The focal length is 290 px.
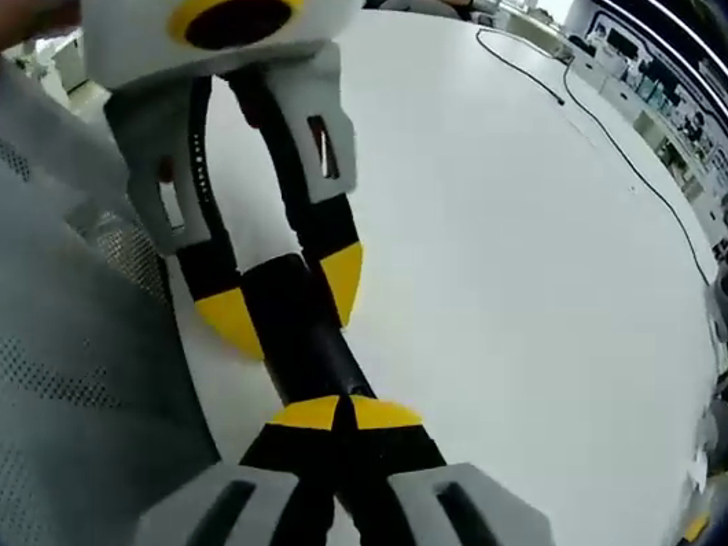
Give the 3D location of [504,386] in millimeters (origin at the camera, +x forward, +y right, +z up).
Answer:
(151, 86, -69)

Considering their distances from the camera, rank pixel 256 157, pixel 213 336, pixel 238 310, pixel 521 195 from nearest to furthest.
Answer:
pixel 238 310
pixel 213 336
pixel 256 157
pixel 521 195

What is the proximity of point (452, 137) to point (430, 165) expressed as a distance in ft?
0.187

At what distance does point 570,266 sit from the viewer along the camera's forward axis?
7.86 inches

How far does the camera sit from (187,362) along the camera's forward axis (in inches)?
5.28

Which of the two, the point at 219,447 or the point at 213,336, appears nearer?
the point at 219,447

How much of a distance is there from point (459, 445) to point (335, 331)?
0.313 feet

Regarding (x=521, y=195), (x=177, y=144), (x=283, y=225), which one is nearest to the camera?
(x=177, y=144)

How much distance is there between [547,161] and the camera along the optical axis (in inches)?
10.44

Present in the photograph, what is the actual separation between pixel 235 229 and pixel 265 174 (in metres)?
0.053

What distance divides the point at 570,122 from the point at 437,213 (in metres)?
0.395

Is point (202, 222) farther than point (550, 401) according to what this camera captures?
No

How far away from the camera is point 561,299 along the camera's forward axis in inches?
7.23

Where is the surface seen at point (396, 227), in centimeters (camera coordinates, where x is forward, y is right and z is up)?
(19.1, 2.2, 3.1)

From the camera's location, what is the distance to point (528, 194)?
0.753 feet

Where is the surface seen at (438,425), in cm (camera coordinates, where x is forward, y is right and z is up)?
(13.8, 4.2, -8.3)

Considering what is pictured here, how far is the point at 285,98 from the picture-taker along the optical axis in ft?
0.295

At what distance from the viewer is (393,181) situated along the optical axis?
21.0 cm

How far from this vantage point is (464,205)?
0.209 meters

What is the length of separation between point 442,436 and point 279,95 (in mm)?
178

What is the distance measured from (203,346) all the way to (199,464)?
0.220ft

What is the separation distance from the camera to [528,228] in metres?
0.210

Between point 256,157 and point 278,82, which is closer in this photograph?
point 278,82
